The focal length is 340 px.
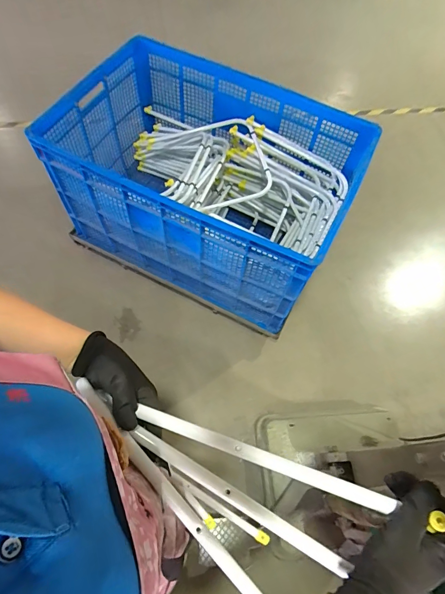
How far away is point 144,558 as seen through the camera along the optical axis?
7.98 inches

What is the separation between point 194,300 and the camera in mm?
1572

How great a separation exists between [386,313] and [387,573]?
153.9 centimetres

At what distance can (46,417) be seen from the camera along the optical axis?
200 millimetres

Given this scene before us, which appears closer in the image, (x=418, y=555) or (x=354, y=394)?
(x=418, y=555)

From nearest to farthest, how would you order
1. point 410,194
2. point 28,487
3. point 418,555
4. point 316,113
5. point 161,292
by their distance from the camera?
point 28,487 → point 418,555 → point 316,113 → point 161,292 → point 410,194

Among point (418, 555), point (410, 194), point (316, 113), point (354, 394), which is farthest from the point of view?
point (410, 194)

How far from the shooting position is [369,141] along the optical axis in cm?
123.3

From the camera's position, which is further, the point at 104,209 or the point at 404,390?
the point at 404,390

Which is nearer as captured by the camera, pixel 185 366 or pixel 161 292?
pixel 185 366

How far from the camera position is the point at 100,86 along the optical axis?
53.17 inches

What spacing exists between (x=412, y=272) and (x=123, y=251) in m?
1.51

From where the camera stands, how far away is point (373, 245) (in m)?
1.89

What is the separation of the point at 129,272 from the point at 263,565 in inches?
52.26

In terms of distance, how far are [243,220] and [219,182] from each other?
0.23 m

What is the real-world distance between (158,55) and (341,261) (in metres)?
1.24

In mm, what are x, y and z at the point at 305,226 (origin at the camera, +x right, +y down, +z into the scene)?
(334, -279, 1379)

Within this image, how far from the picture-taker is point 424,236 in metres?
2.03

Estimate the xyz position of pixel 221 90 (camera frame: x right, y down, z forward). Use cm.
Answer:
(-0.6, -80.9, 138.4)

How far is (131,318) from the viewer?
1.55 meters

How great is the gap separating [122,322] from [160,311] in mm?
181

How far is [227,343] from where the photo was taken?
1508mm

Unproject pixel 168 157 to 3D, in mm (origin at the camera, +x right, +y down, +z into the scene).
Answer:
(-262, -679, 1695)
